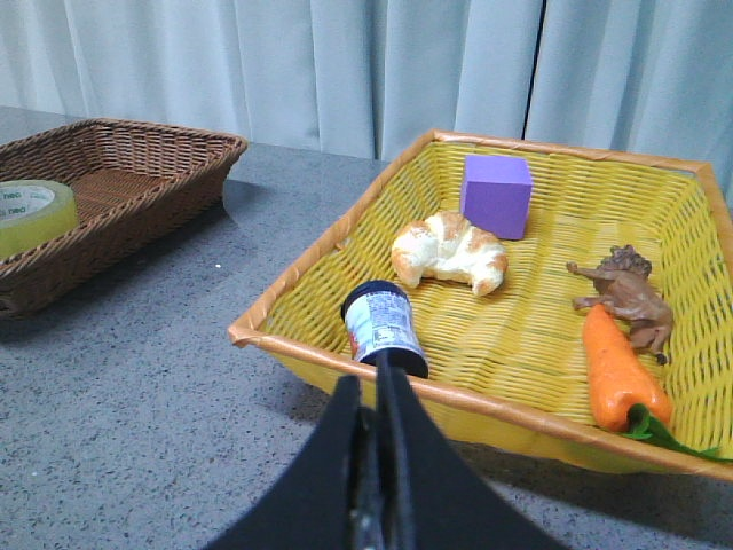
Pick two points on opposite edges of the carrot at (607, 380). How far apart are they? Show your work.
Physical size ≈ 3.6 cm
Edges: (590, 393), (638, 359)
Size in the image = √((638 - 590)² + (393 - 359)²) = 59 px
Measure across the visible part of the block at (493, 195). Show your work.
Physical size ≈ 6.2 cm
Edges: (462, 191), (529, 200)
Size in the image = √((529 - 462)² + (200 - 191)²) = 68 px
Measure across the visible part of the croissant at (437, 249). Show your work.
Physical size ≈ 9.4 cm
Edges: (393, 244), (507, 258)
Size in the image = √((507 - 393)² + (258 - 244)²) = 115 px
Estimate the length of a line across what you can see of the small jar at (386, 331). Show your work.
Physical size ≈ 4.0 cm
Edges: (351, 342), (411, 325)
Size in the image = √((411 - 351)² + (342 - 325)²) = 62 px
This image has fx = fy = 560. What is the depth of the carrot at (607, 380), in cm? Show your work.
Depth = focal length × physical size / size in the image = 560 × 3.6 / 59 = 34.2 cm
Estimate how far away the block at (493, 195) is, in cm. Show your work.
Depth = focal length × physical size / size in the image = 560 × 6.2 / 68 = 51.1 cm
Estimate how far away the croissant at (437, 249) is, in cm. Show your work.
Depth = focal length × physical size / size in the image = 560 × 9.4 / 115 = 45.8 cm
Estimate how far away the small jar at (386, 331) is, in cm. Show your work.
Depth = focal length × physical size / size in the image = 560 × 4.0 / 62 = 36.1 cm
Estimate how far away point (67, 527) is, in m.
0.290
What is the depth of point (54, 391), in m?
0.376
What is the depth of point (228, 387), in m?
0.381
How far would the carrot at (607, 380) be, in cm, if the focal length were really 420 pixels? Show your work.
Depth = focal length × physical size / size in the image = 420 × 3.6 / 59 = 25.6 cm
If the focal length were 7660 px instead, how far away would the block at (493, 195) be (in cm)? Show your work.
Depth = focal length × physical size / size in the image = 7660 × 6.2 / 68 = 698.4 cm
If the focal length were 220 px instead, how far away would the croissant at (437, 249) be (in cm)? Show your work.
Depth = focal length × physical size / size in the image = 220 × 9.4 / 115 = 18.0 cm
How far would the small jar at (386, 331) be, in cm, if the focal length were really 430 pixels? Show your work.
Depth = focal length × physical size / size in the image = 430 × 4.0 / 62 = 27.7 cm
